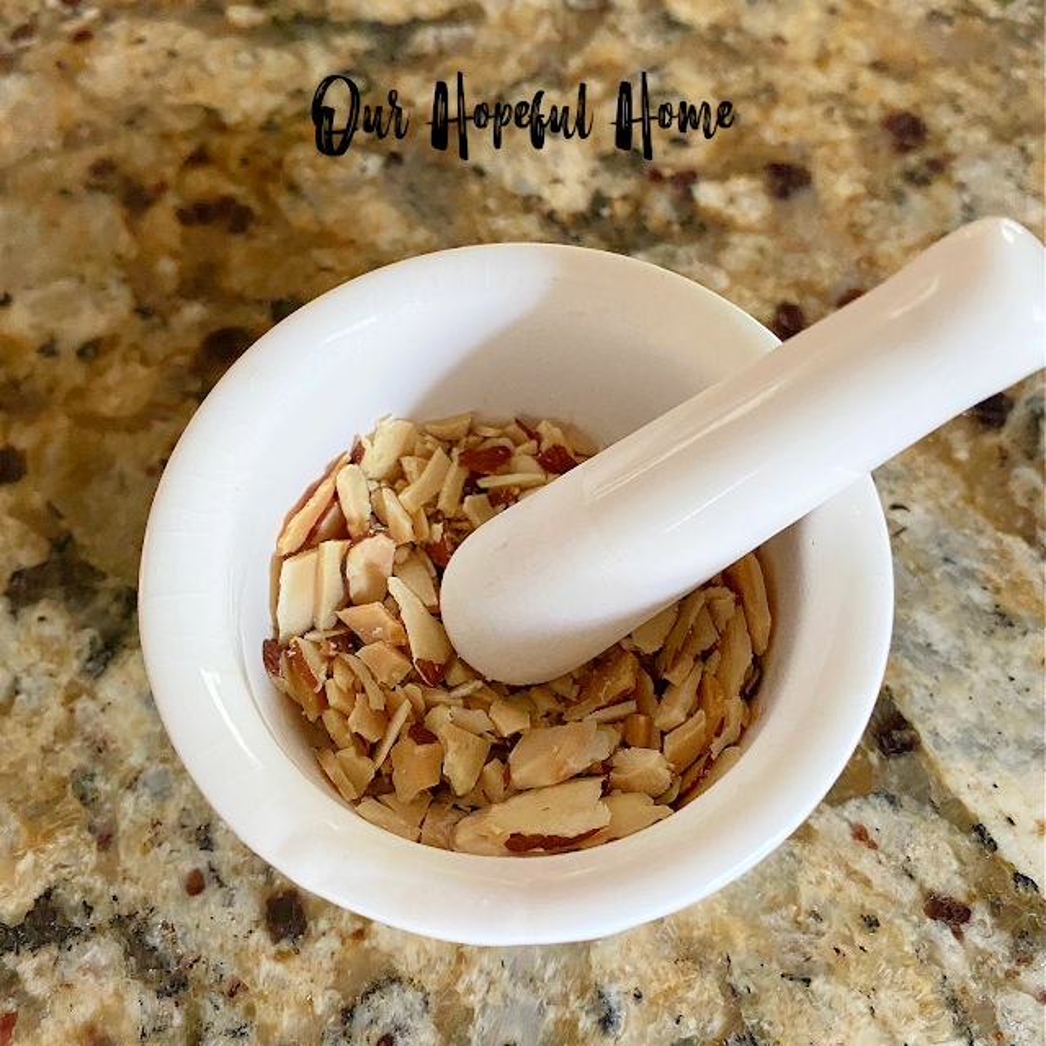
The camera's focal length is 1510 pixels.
How wide must the gripper open to fit around the pestle handle at (x=746, y=460) (cm)? Answer in JSON. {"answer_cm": 2.8}
How wide must the gripper open to fit around the pile of sliced almonds at (x=464, y=718) (cm)? Answer in JSON. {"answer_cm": 7.1}
Please, the length of the almond sliver at (x=308, y=514) (cm)? Answer in JSON. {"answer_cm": 1.8}
Work out whether the pestle handle at (x=746, y=460) or the pile of sliced almonds at (x=464, y=718) is the more distant one. Answer in JSON. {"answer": "pile of sliced almonds"}
how long is the sliced almond at (x=533, y=819)
(Unit: cm) Answer in JSON. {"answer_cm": 2.1}
